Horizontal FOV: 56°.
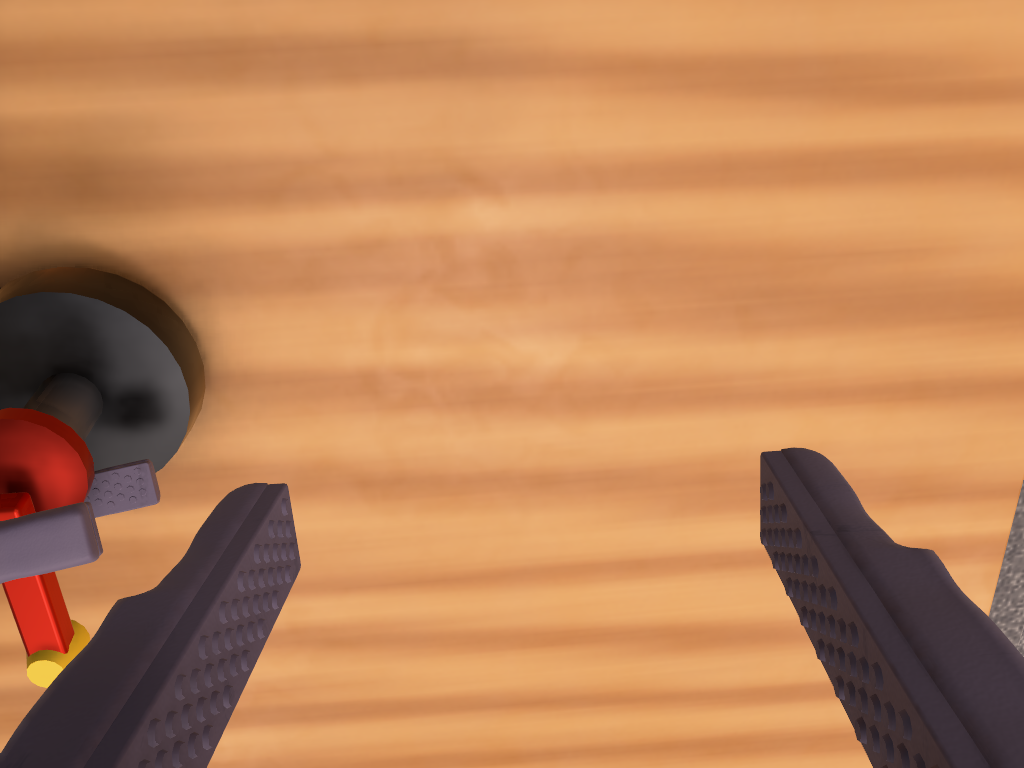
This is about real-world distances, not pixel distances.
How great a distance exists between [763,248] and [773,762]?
1.100 ft

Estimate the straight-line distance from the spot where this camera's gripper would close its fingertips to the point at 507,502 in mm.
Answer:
314

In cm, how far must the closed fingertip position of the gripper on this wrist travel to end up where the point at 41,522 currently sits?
18.1

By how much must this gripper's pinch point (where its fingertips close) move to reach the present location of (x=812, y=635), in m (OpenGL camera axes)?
(0.040, -0.014, 0.031)

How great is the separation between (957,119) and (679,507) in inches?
8.69

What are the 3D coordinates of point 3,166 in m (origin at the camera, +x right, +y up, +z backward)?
(-0.204, 0.087, -0.383)

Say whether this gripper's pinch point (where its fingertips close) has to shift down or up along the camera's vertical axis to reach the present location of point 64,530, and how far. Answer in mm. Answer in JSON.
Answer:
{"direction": "down", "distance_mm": 21}

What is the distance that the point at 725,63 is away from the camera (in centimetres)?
38.8

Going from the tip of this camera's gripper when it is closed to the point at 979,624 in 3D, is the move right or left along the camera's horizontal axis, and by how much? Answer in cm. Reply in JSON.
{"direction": "right", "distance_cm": 5.1}

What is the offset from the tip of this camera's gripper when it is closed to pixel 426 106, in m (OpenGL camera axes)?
(-0.037, 0.134, -0.219)

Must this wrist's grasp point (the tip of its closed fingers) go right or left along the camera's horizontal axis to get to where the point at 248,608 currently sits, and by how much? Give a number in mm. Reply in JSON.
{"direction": "left", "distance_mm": 41}

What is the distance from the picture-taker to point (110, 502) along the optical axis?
370 millimetres

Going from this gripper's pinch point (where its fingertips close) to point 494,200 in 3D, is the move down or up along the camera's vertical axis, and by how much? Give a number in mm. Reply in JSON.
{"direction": "up", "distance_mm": 100}

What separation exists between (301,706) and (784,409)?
1.009 ft

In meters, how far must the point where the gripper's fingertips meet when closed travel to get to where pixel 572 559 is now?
0.341

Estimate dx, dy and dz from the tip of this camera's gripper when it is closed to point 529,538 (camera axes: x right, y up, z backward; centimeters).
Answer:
(0.7, -5.7, -32.3)

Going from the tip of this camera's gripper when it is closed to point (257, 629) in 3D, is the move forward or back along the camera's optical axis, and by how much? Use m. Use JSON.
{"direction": "back", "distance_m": 0.025}

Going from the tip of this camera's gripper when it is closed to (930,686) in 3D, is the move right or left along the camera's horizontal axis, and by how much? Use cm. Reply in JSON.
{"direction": "right", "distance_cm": 4.1}

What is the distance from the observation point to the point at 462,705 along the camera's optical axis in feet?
1.772

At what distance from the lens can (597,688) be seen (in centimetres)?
54.3
